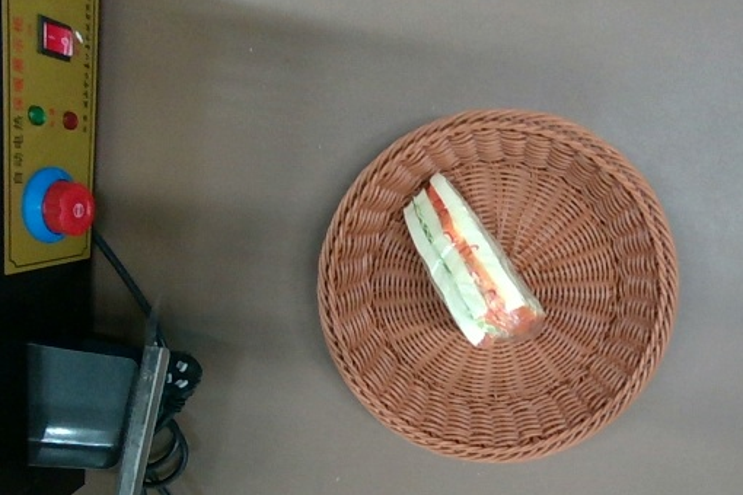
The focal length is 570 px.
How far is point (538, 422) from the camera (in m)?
0.512
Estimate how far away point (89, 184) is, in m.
0.487
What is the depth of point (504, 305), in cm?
39.1
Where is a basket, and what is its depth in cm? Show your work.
Pixel: (576, 217)
Endpoints: (318, 286), (676, 286)
Apparent size = 676 − 318 = 358 px
True size ≈ 29.3 cm
Distance from the camera = focal length × true size ÷ apparent size = 570 × 29.3 ÷ 358 = 46.7 cm
